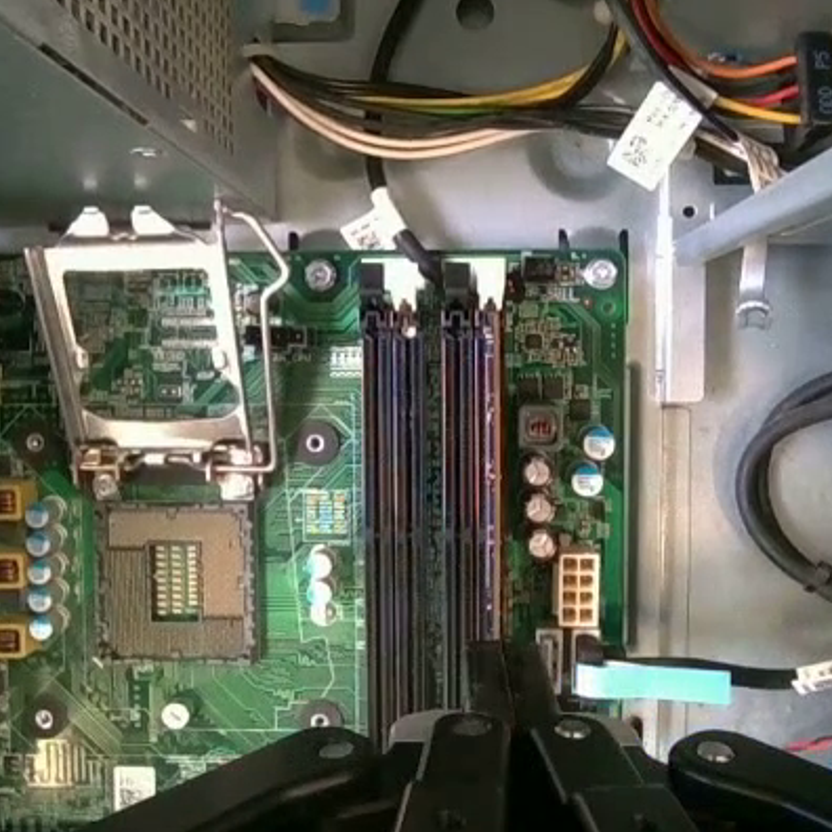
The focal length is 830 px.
Edge to edge, the empty processor socket at (171, 578) spans 4.0 centimetres.
The ram at (471, 486) lies at a distance from the empty processor socket at (171, 578) of about 8.4 centimetres.
From the viewpoint of this photo, the empty processor socket at (171, 578) is 21.9 centimetres away.
